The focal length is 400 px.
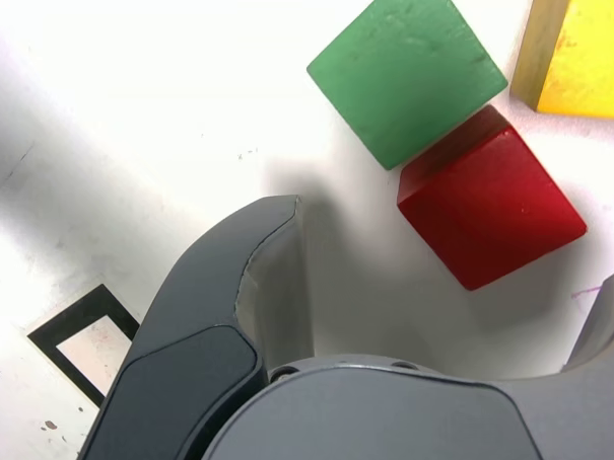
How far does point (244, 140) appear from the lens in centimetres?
17.4

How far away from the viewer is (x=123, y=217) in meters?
0.211

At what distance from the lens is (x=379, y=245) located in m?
0.179

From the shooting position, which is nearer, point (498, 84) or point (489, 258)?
point (498, 84)

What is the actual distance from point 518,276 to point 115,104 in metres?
0.196

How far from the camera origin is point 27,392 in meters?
0.322

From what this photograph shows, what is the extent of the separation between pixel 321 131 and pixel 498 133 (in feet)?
0.235

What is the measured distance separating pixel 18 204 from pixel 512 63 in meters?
0.260

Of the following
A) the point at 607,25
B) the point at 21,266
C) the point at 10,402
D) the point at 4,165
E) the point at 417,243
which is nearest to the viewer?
the point at 607,25

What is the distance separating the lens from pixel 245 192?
18.5 cm

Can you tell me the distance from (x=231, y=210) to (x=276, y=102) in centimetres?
5.6

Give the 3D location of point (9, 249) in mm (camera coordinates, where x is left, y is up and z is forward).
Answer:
(191, -13, 248)

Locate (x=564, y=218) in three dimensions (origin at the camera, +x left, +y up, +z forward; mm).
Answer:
(-75, 3, 116)

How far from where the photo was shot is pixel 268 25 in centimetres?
15.1

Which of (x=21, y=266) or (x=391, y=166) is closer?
(x=391, y=166)

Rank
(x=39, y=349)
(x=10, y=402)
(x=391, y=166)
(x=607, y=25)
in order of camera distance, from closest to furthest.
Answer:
(x=607, y=25) → (x=391, y=166) → (x=39, y=349) → (x=10, y=402)

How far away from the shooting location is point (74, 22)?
170mm

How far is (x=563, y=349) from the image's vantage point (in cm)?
17.8

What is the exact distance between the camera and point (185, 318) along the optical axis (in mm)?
79

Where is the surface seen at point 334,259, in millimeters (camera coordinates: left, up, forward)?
(-13, -14, 188)

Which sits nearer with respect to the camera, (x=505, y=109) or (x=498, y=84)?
(x=498, y=84)

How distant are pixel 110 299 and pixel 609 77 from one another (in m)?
0.258
